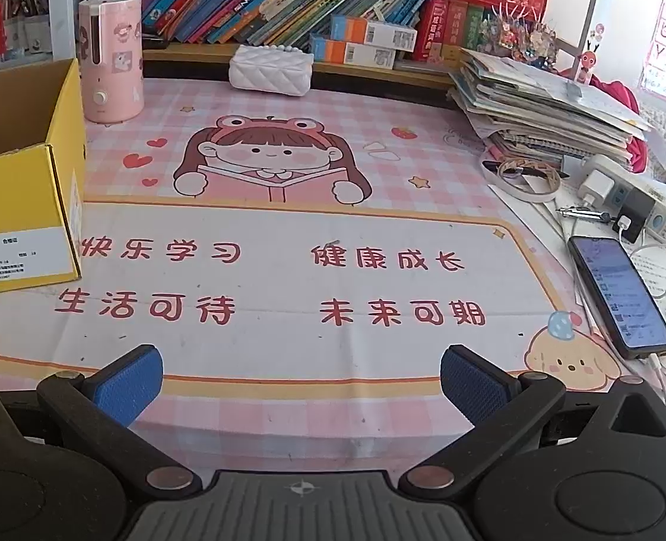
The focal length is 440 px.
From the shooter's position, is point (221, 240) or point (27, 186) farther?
point (221, 240)

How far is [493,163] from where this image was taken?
555 mm

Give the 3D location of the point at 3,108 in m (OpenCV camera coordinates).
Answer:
(-0.346, -0.167, 0.348)

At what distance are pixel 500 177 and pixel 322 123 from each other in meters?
0.249

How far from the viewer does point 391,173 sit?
1.655 ft

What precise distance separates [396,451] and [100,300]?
0.755ft

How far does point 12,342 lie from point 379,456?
0.844 feet

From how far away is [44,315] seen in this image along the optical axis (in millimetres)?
270

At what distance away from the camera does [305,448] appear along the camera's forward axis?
0.245m

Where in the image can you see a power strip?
(665, 220)

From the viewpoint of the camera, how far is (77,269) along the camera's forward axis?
11.59 inches

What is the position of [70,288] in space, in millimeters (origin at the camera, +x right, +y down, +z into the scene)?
(-198, 16, 294)

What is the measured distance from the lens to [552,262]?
1.392ft

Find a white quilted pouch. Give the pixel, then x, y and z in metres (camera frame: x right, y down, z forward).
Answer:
(271, 70), at (-0.087, -0.291, 0.598)

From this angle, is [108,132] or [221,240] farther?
[108,132]

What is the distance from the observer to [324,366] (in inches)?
11.40

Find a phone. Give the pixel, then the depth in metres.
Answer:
[618, 295], 0.374 metres

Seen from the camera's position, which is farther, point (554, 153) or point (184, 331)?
point (554, 153)

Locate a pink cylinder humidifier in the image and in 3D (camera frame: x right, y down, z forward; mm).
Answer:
(111, 57), at (-268, -258, 446)

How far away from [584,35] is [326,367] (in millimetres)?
759

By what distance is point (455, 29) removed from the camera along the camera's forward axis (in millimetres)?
756
